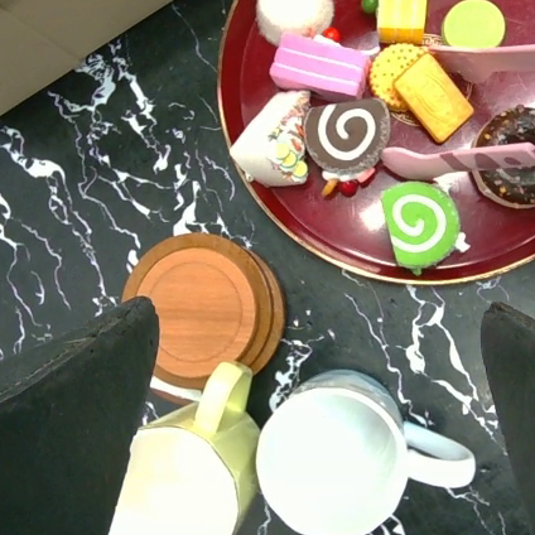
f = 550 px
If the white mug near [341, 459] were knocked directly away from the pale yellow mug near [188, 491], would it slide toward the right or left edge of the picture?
Right.
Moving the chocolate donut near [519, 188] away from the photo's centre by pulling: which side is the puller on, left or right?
Right.
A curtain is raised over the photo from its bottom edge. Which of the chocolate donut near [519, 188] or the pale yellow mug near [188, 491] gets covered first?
The pale yellow mug.
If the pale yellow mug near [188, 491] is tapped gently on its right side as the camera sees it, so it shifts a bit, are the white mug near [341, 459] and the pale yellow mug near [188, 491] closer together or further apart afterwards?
Further apart.
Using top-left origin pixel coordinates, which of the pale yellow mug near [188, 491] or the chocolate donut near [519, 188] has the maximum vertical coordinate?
The pale yellow mug.
